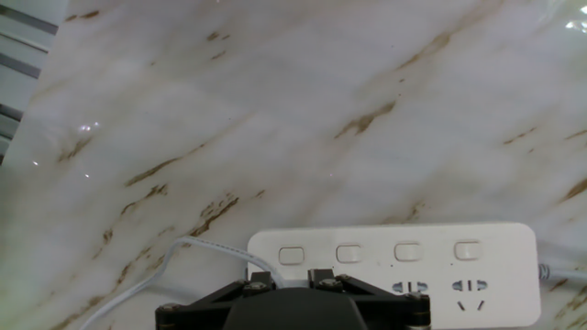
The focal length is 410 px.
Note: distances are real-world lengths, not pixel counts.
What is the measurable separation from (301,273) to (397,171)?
4.39 inches

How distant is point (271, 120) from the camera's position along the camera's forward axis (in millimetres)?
342

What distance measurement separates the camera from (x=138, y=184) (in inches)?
13.50

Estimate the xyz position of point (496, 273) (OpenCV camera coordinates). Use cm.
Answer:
(14.4, 7.4, 30.1)

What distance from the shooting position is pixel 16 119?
13.88 inches

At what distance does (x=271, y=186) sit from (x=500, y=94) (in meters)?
0.20

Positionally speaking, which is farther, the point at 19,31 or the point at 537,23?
the point at 19,31

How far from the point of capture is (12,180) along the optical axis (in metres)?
0.35

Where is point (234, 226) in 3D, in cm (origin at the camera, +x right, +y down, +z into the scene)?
(-5.1, 4.6, 33.7)

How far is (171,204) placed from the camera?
34.1 centimetres

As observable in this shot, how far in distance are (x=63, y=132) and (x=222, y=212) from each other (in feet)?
0.49

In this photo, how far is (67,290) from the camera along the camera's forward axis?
1.114ft

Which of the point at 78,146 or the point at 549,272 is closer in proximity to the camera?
the point at 549,272

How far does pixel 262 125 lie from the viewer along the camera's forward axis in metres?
0.34

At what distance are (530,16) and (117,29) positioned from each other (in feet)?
1.12

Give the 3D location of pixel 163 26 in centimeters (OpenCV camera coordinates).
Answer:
(-11.3, -12.2, 35.1)

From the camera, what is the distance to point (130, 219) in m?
0.34

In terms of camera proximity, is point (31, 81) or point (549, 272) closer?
point (549, 272)

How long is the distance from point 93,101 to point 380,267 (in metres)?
0.27

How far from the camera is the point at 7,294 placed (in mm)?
342

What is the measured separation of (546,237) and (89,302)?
1.205ft
